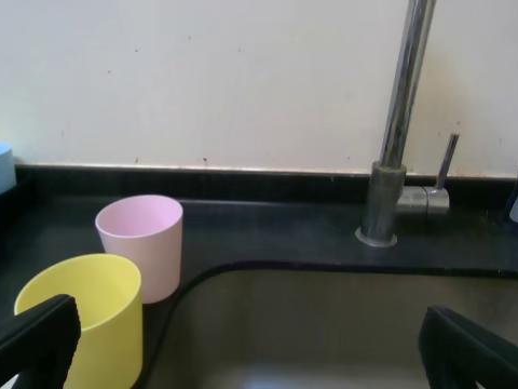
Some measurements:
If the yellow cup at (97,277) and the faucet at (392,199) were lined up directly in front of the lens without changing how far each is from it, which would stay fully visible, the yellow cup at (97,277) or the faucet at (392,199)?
the yellow cup

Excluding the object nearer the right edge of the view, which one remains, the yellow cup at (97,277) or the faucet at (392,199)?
the yellow cup

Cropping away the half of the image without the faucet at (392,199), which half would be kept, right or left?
right

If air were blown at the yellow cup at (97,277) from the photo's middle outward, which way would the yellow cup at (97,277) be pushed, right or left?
left

